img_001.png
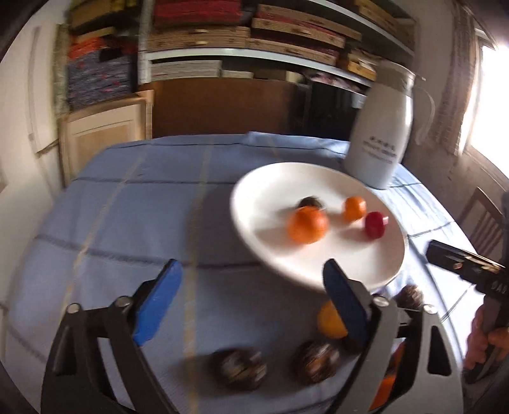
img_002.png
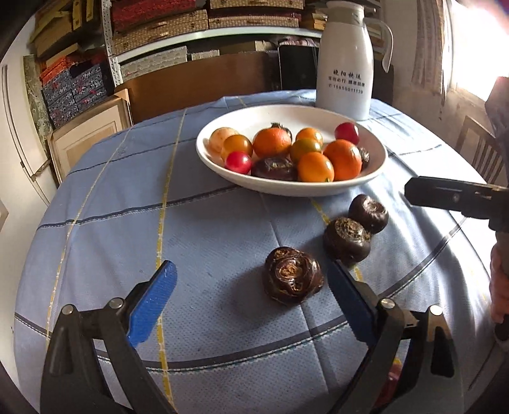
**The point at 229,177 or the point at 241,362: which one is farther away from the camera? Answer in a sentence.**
That would be the point at 229,177.

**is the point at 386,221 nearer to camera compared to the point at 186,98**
Yep.

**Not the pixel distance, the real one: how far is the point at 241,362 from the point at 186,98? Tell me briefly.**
Just about 114.8cm.

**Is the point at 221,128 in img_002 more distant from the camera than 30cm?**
Nope.

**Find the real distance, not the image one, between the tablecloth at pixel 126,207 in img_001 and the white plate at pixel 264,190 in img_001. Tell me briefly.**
Straight line: 21.6cm.

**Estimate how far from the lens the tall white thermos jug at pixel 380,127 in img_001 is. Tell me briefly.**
Somewhere near 31.9cm.

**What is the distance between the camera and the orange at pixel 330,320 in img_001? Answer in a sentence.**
That's 13.5cm.

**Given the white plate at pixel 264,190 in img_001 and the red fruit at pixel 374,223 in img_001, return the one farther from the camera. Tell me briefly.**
The white plate, I'd say.

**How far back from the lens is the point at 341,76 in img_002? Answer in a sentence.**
It's about 31.2cm away.

